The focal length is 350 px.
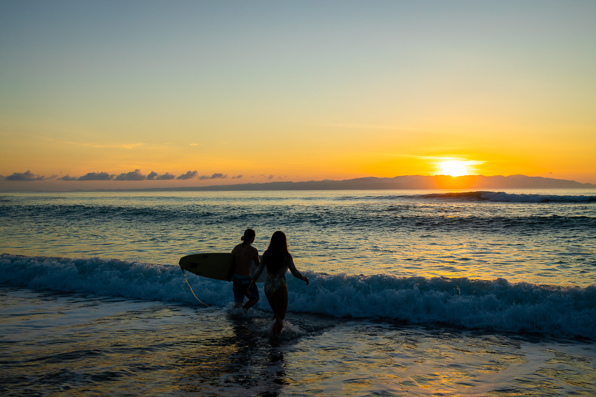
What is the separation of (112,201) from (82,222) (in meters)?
38.2

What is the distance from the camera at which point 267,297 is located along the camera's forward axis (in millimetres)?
6344

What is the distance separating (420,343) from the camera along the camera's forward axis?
6.33 metres

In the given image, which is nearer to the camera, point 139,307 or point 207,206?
point 139,307

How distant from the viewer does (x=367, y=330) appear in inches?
282

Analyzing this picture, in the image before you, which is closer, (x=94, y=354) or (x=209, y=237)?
(x=94, y=354)

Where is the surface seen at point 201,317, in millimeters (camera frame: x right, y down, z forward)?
(-2187, 2685, 7961)

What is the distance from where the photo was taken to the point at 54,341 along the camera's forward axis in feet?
19.6

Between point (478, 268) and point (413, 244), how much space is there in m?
5.22

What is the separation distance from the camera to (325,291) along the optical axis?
8930 millimetres

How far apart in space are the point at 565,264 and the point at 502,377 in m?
9.23

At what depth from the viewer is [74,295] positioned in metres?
9.88

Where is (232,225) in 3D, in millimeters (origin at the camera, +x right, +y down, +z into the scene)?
(-5006, 2047, 26844)

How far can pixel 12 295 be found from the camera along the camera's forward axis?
31.6 ft

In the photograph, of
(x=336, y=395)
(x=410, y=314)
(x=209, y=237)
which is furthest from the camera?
(x=209, y=237)

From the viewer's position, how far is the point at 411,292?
27.7 ft

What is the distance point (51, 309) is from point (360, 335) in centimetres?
714

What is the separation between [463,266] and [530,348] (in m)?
6.06

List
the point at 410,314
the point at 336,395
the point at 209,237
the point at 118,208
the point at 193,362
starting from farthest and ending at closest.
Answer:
1. the point at 118,208
2. the point at 209,237
3. the point at 410,314
4. the point at 193,362
5. the point at 336,395

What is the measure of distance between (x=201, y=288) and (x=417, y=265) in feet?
23.7

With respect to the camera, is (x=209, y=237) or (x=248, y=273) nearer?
(x=248, y=273)

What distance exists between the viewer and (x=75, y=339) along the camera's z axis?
6.13m

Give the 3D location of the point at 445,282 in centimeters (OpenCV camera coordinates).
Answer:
(368, 209, 878)
